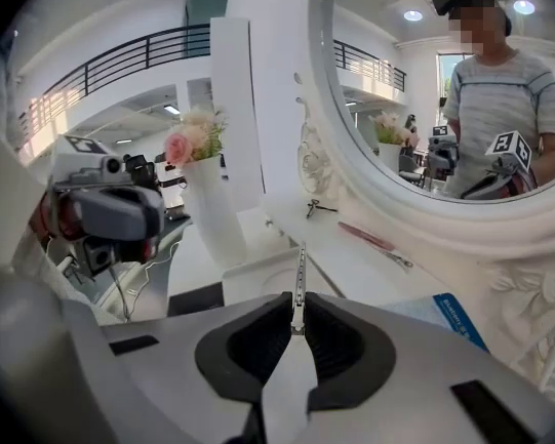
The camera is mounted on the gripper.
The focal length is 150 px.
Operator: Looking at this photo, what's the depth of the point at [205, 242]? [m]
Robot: about 0.315 m
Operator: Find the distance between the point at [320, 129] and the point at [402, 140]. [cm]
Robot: about 30.7 cm
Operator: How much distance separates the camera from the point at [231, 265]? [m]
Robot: about 0.342 m
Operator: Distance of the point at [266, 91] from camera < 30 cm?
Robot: no
